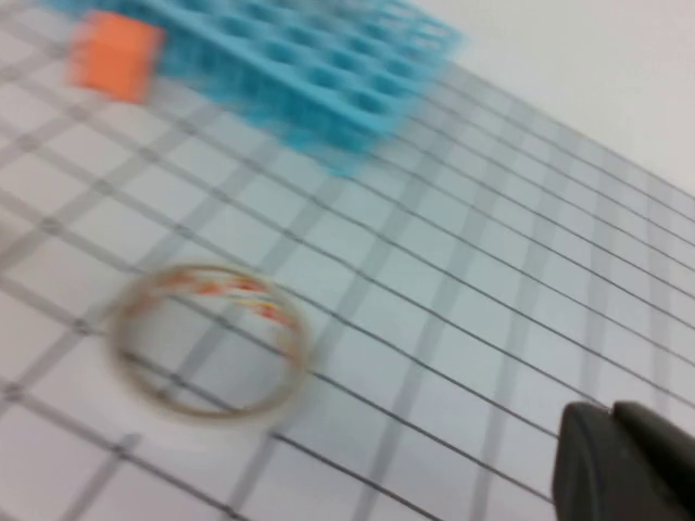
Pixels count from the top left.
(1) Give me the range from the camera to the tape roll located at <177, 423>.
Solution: ~0.254 metres
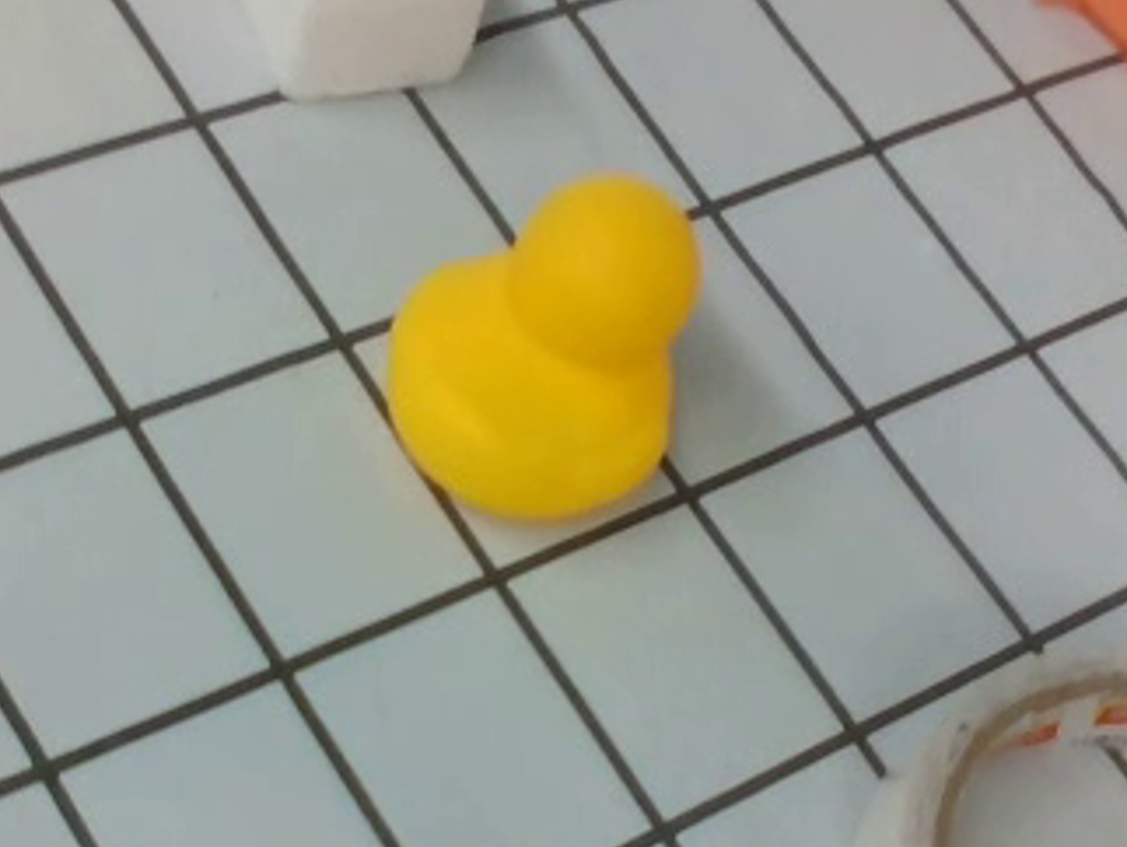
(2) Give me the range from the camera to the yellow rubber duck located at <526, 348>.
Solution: ~0.327 metres
